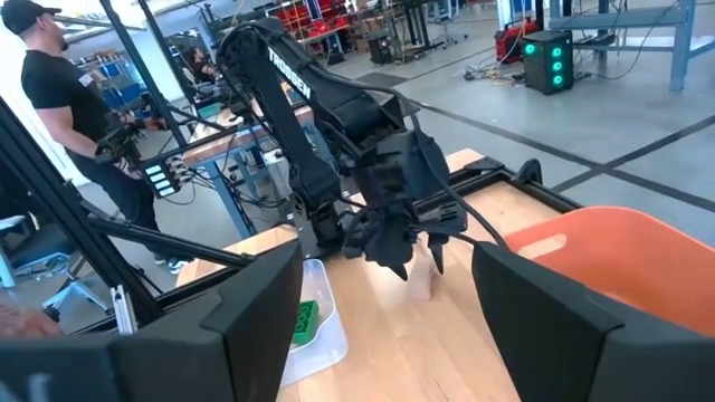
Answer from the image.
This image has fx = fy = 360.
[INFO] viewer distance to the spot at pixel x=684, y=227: 1.51 meters
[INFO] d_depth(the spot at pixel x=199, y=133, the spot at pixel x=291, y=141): 1.34 meters
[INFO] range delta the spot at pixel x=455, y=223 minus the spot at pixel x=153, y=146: -1.34 meters
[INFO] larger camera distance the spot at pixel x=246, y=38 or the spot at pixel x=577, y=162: The spot at pixel x=577, y=162
